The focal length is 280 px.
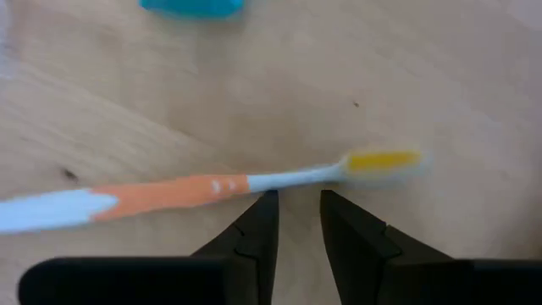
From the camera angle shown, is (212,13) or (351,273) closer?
(351,273)

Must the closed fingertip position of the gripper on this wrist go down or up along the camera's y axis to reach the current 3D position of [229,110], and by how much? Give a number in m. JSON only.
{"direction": "up", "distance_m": 0.037}

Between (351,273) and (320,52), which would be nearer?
(351,273)

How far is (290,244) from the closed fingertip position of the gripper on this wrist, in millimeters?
23

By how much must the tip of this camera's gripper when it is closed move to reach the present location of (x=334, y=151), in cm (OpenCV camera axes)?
(1.6, -2.0, 0.8)

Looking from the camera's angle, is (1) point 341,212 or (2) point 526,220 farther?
(2) point 526,220

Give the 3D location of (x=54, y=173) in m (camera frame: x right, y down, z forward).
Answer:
(-0.094, 0.008, 0.117)

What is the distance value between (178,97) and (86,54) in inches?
1.68

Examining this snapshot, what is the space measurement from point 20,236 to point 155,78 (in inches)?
3.52

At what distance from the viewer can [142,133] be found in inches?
4.59

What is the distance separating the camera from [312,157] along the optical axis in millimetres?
118

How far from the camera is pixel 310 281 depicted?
12.0 centimetres

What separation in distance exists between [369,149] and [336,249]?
0.050m

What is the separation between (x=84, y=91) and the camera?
115 millimetres

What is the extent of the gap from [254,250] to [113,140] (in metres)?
0.089

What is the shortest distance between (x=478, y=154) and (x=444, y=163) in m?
0.017

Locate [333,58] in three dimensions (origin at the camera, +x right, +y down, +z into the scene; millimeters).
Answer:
(26, -40, 115)

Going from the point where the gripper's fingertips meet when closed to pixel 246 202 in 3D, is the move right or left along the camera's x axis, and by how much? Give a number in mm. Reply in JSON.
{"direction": "left", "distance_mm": 22}

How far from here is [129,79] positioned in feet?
0.379

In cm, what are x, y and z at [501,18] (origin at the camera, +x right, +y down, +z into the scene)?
(10.0, -5.9, 11.8)

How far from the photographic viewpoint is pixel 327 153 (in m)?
0.117

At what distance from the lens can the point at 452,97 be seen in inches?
4.71

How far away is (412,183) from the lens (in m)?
0.119

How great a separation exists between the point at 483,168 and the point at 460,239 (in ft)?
0.111

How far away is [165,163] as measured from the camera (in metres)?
0.117
